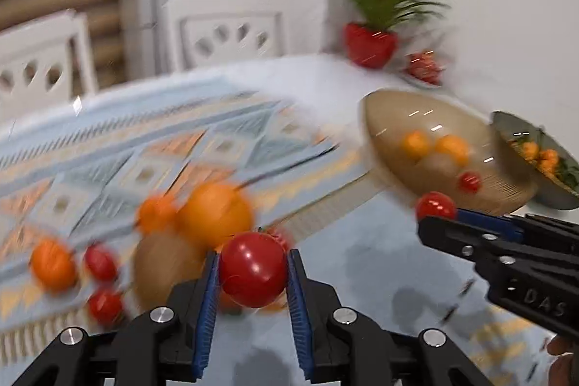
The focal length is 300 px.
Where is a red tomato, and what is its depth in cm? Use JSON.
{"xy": [252, 263], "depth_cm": 10.7}
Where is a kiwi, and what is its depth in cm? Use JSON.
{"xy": [166, 259], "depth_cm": 18.6}
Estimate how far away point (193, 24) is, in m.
0.647
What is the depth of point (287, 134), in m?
0.387
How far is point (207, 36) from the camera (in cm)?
68.1
